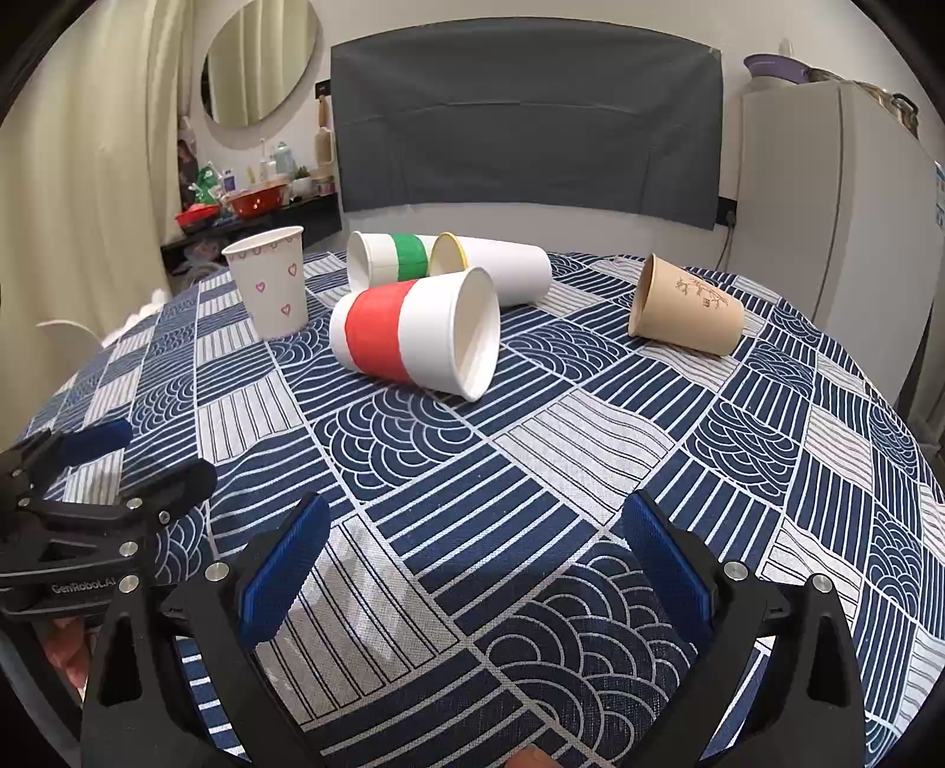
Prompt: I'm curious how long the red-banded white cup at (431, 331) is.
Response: 0.104 m.

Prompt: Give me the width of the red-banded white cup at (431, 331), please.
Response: 0.059 m.

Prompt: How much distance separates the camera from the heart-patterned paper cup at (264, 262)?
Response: 0.242 m.

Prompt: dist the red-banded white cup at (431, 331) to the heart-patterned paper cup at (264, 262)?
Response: 0.175 m.

